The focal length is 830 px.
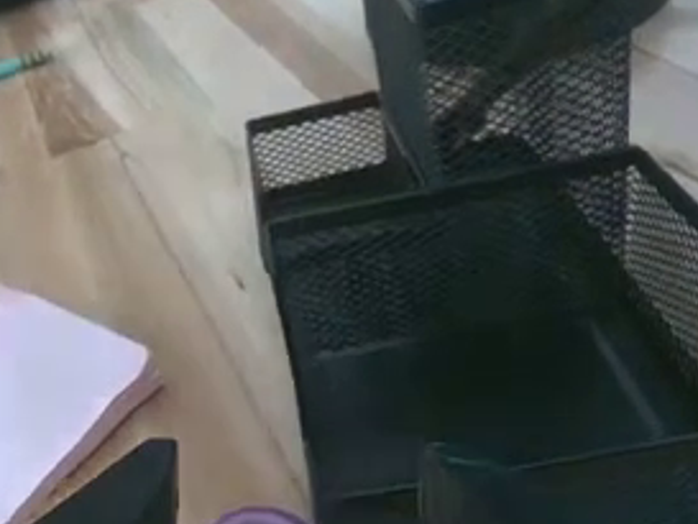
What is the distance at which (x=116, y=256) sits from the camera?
0.33 metres

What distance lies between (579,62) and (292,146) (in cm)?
13.0

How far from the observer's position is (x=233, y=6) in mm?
537

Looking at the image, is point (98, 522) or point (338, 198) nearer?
point (98, 522)

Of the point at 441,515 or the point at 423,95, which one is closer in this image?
the point at 441,515

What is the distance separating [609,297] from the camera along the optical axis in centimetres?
25.8

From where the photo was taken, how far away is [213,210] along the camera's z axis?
0.35 metres

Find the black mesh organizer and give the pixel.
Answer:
(556, 351)

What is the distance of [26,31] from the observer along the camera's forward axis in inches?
22.64

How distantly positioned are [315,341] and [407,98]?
7.8 centimetres

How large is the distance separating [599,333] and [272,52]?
280 mm

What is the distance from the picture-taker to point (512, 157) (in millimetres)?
252

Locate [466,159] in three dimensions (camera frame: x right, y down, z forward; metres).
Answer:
(0.033, -0.029, 0.250)

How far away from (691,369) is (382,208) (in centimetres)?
9.1

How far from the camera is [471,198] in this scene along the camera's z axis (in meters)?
0.24

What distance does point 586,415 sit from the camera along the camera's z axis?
0.23 m

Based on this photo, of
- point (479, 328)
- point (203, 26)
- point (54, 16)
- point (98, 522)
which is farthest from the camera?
point (54, 16)

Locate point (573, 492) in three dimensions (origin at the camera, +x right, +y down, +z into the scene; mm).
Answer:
(43, 45, 166)
